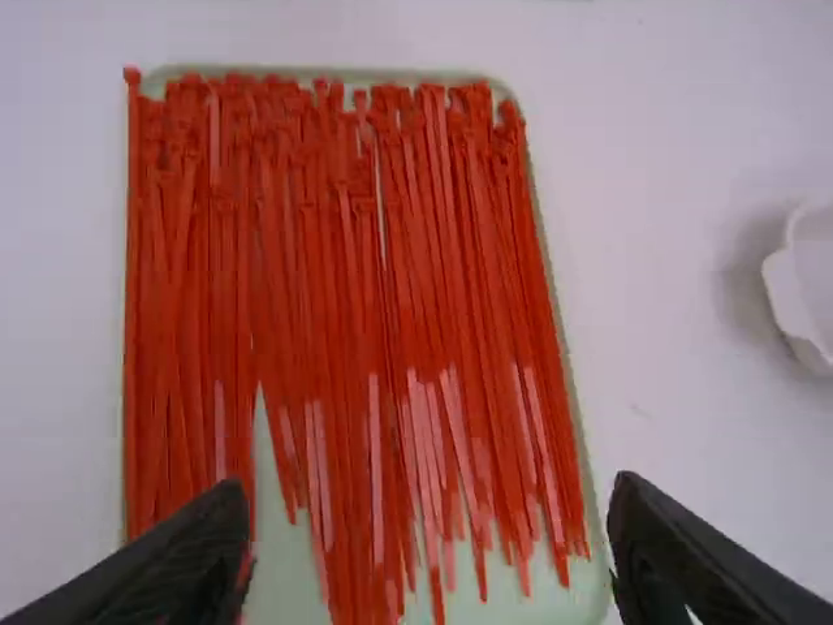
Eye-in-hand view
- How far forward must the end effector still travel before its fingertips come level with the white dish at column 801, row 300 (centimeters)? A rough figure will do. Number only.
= 24
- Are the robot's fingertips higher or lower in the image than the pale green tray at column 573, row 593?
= higher
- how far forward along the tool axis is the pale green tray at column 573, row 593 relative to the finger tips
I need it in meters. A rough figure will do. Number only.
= 0.13
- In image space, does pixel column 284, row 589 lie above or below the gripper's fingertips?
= below
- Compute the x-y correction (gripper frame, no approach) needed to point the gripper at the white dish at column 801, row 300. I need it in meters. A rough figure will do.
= 0.25 right, 0.06 down
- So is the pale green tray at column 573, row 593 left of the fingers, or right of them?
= right
